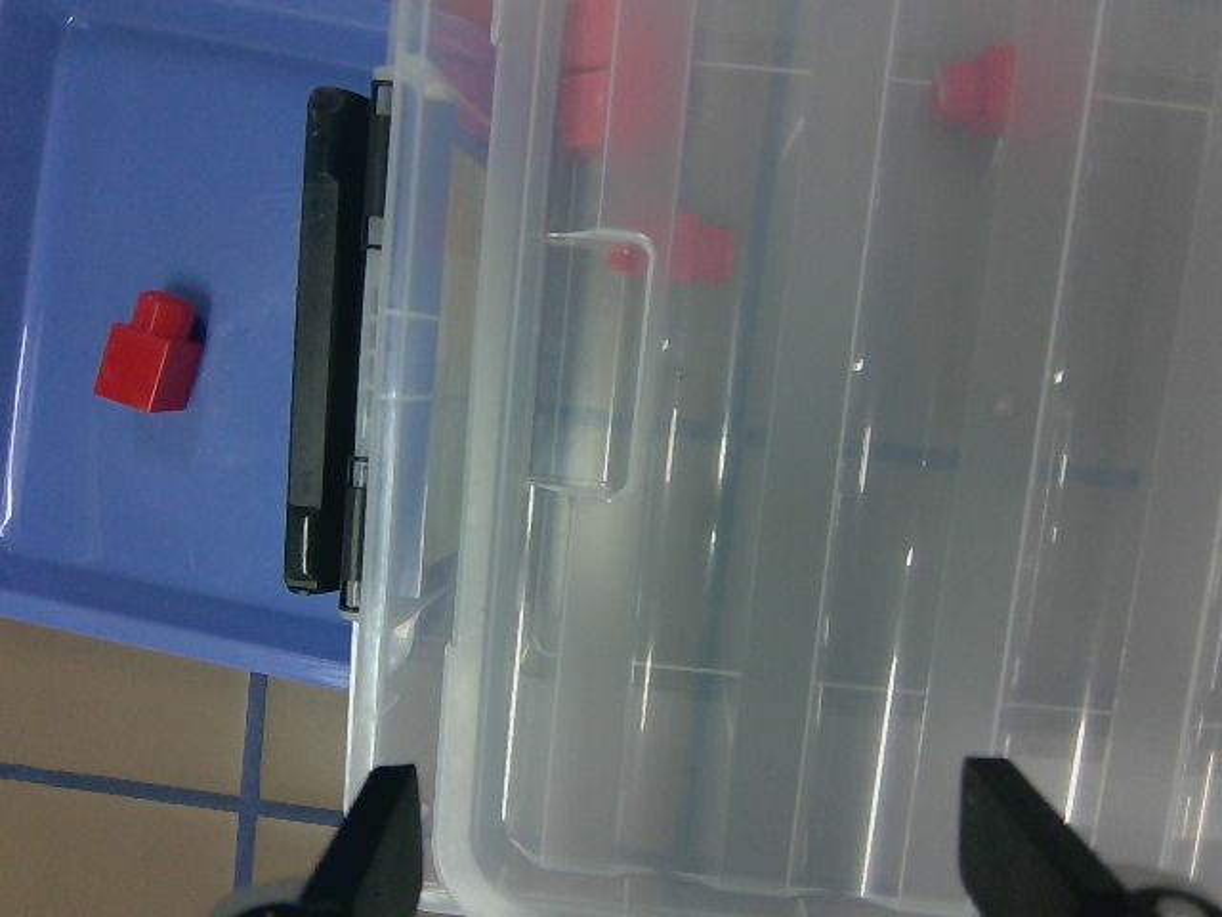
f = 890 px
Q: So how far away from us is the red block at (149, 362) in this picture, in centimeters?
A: Approximately 43.5 centimeters
